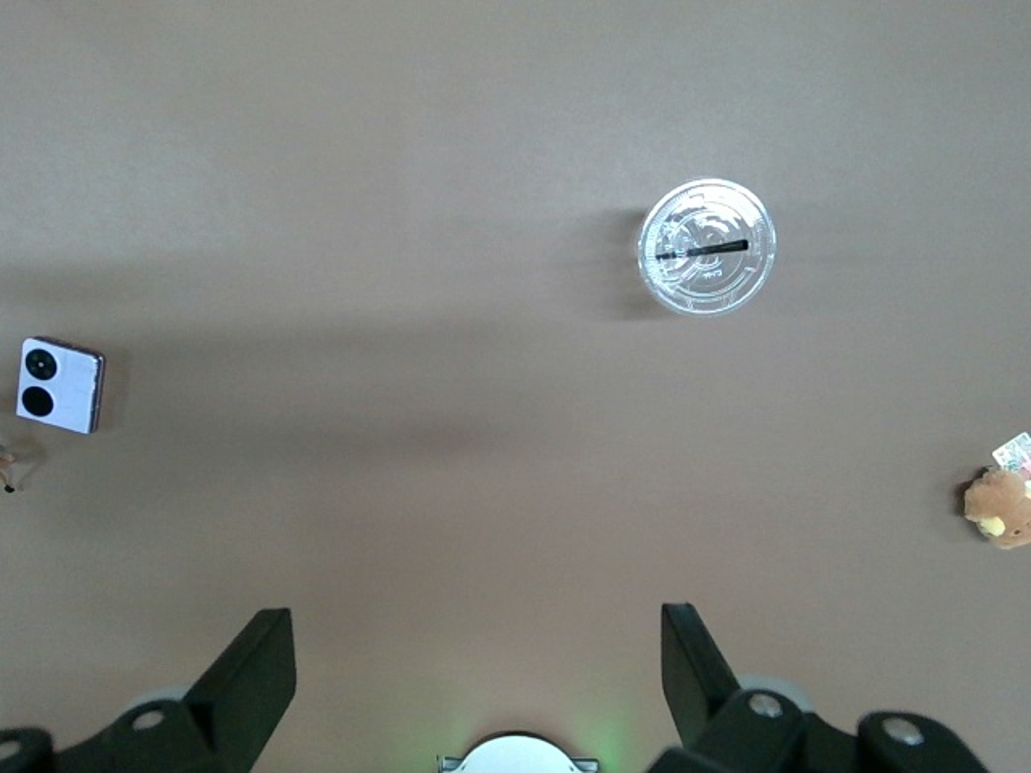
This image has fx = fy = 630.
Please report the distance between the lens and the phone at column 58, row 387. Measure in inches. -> 24.5 in
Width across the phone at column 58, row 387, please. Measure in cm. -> 8.3 cm
